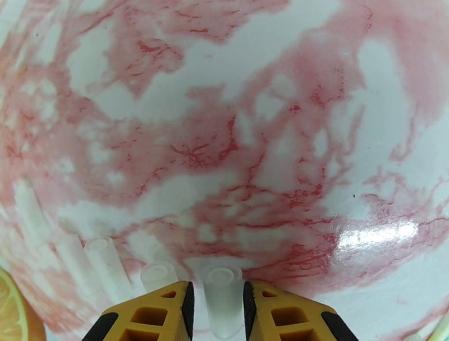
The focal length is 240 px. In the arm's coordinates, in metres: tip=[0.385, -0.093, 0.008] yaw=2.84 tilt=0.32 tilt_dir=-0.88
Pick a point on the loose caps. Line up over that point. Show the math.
Loose caps: at (106, 261)
Where the gripper would land: (225, 290)
Offset right in the picture ≈ -0.061 m
Offset up in the picture ≈ -0.001 m
Picture right, in the arm's axes = (cos(yaw), sin(yaw)) = (cos(2.84), sin(2.84)) = (-0.955, 0.297)
Picture up, in the arm's axes = (-sin(yaw), cos(yaw)) = (-0.297, -0.955)
Move = offset right · picture right + offset up · picture up = -0.061 · (-0.955, 0.297) + (-0.001) · (-0.297, -0.955) = (0.059, -0.017) m
Target = tip + move = (0.385, -0.093) + (0.059, -0.017) = (0.444, -0.110) m
Length of the move = √(0.059² + (-0.017)²) = 0.061 m
Already lined up (within 0.02 m)? 0.061 ≥ 0.02, so no
